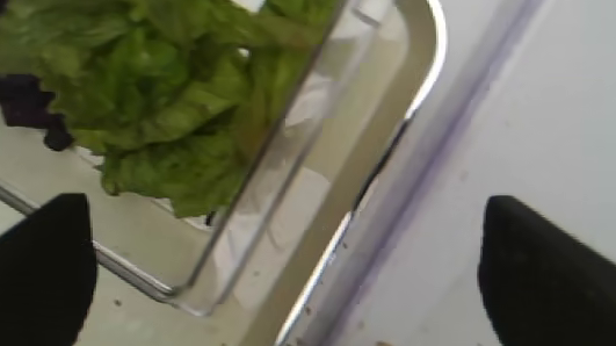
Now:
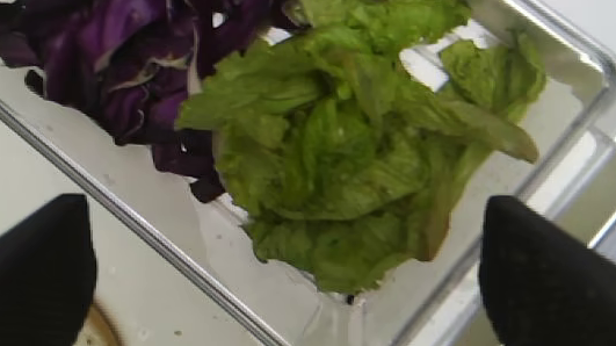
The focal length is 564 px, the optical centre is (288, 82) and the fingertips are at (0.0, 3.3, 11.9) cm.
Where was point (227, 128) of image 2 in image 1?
[37, 66]
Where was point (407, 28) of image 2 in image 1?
out of view
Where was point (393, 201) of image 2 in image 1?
[216, 116]
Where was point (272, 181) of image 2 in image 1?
[101, 115]
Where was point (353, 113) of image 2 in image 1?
[164, 39]
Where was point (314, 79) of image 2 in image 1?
[123, 12]
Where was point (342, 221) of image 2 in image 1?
[171, 142]
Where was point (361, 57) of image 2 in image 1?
out of view
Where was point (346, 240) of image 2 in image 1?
[185, 163]
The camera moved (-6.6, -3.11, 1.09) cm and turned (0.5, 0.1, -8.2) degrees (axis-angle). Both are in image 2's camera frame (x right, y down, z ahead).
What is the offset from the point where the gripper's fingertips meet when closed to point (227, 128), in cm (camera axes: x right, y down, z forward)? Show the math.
In image 1: (37, 66)
Lens distortion: small
Corrected for the turn = (37, 66) rotated by (-0.5, -0.1, 8.2) degrees = (40, 35)
Shift in x = 40 - 227 = -187 px
Pixels from centre = 40 - 288 = -248 px
Depth = (focal length * move right - pixels from centre * move ahead) / shift = (564 * (-6.6) - (-248) * 1.09) / (-187) = (-3722.4 - (-270.32)) / (-187) = -3452.08 / (-187) = 18.5 cm
Right of the camera = (x - centre x) * depth / focal length = (227 - 288) * 18.5 / 564 = -2.0 cm
Down from the camera = (y - centre y) * depth / focal length = (128 - 82) * 18.5 / 564 = 1.5 cm
Offset = (right, down, depth) - fingertips = (-2.0, 1.5, 18.5) - (0.0, 3.3, 11.9) = (-2.0, -1.8, 6.6) cm
Between the fingers? no
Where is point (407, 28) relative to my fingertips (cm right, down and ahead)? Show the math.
In image 1: out of view, so can't triangulate
Depth by eye: about 20.7 cm
Right of the camera = (x - centre x) * depth / focal length = (407 - 288) * 20.7 / 564 = 4.4 cm
Down from the camera = (y - centre y) * depth / focal length = (28 - 82) * 20.7 / 564 = -2.0 cm
Offset = (right, down, depth) - fingertips = (4.4, -2.0, 20.7) - (0.0, 3.3, 11.9) = (4.4, -5.3, 8.8) cm
Between the fingers? no
